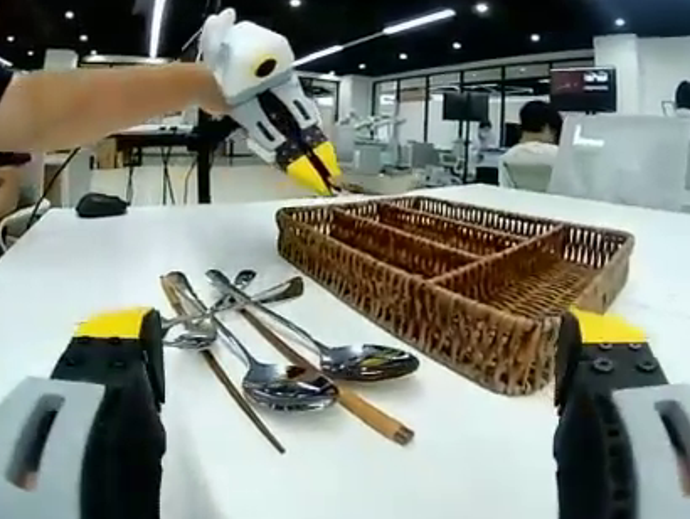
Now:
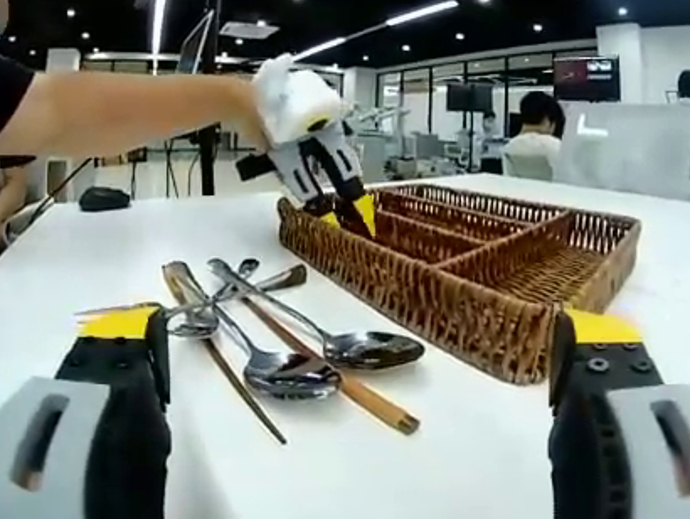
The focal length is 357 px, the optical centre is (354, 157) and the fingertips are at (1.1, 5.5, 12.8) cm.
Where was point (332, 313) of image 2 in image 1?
[329, 325]
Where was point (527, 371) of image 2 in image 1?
[518, 383]
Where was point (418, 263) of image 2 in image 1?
[414, 277]
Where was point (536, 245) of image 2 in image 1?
[530, 258]
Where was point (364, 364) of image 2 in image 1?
[360, 376]
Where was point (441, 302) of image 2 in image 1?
[436, 315]
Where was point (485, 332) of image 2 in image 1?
[478, 345]
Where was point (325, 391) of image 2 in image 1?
[322, 403]
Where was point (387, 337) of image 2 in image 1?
[383, 350]
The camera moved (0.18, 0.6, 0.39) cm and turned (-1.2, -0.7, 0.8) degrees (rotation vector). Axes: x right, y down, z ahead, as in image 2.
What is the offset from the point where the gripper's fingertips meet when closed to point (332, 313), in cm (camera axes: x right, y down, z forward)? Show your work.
In image 1: (329, 325)
Lens distortion: too large to triangulate
Estimated depth ~ 25.4 cm
Right of the camera ~ -1.7 cm
Down from the camera ~ 11.9 cm
From the fingertips = (right, down, depth) - fingertips = (-1.7, 11.9, 25.4) - (1.1, 5.5, 12.8) = (-2.8, 6.4, 12.6) cm
Between the fingers? no
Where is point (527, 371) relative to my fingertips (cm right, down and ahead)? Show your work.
In image 1: (518, 383)
Lens distortion: too large to triangulate
Estimated depth ~ 15.6 cm
Right of the camera ~ 9.7 cm
Down from the camera ~ 12.0 cm
From the fingertips = (right, down, depth) - fingertips = (9.7, 12.0, 15.6) - (1.1, 5.5, 12.8) = (8.6, 6.5, 2.8) cm
Between the fingers? no
